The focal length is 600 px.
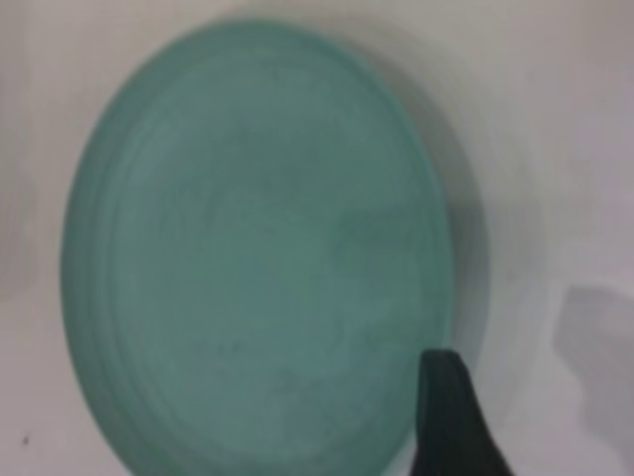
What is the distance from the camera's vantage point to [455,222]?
21.1 cm

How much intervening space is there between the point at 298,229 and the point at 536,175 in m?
0.093

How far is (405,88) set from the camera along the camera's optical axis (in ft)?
0.730

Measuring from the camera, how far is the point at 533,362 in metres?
0.195

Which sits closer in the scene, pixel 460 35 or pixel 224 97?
pixel 460 35

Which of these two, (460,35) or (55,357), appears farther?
(55,357)

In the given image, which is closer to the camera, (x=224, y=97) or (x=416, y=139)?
(x=416, y=139)

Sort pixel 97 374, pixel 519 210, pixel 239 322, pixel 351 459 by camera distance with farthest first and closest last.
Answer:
pixel 97 374, pixel 239 322, pixel 351 459, pixel 519 210

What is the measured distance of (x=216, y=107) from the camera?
0.884ft

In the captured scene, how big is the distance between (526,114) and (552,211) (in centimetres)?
3.3

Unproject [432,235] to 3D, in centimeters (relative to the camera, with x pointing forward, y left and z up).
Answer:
(21.2, -4.2, 0.3)

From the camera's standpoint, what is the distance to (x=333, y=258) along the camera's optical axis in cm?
23.4

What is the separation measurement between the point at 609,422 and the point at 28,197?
1.048ft

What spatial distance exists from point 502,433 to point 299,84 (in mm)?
151

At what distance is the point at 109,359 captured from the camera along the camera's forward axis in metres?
0.306

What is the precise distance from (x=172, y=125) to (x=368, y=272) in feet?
0.404

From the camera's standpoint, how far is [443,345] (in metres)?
0.209

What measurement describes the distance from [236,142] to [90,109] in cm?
10.9

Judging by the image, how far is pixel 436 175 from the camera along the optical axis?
21.3 cm

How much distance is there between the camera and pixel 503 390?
200 millimetres

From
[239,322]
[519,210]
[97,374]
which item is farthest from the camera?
[97,374]

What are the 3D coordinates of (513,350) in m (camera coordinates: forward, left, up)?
(0.199, -0.066, -0.035)

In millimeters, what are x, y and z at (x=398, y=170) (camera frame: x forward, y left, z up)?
(220, -32, 27)
